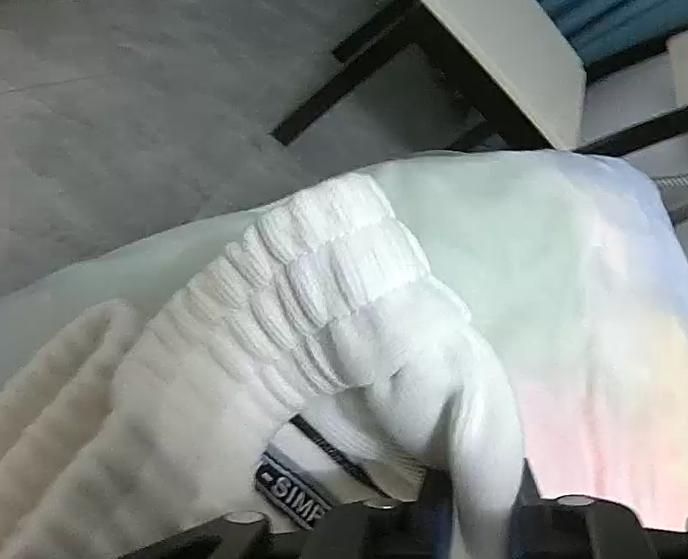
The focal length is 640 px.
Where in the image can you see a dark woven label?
(294, 496)

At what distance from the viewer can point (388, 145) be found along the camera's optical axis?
5.024 ft

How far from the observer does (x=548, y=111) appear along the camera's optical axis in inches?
46.35

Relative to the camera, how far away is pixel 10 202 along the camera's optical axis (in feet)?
2.93

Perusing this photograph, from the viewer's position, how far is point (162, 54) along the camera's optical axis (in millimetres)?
1186

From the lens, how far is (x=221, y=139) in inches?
47.62

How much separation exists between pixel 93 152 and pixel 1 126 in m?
0.17

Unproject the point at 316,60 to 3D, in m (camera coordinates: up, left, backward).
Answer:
(0.524, 0.081, -1.476)

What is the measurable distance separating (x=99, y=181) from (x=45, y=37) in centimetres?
31.4

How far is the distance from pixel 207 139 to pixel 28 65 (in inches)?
15.09

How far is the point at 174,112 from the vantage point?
1160 millimetres

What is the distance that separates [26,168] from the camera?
0.93 metres

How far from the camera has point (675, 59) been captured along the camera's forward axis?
1.10 m

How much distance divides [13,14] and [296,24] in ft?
2.34

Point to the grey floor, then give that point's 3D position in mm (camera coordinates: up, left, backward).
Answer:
(5,113), at (277, 579, -931)

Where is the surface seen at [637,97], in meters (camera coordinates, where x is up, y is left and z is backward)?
(0.486, -0.736, -1.472)

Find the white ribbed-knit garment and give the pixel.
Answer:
[337, 317]
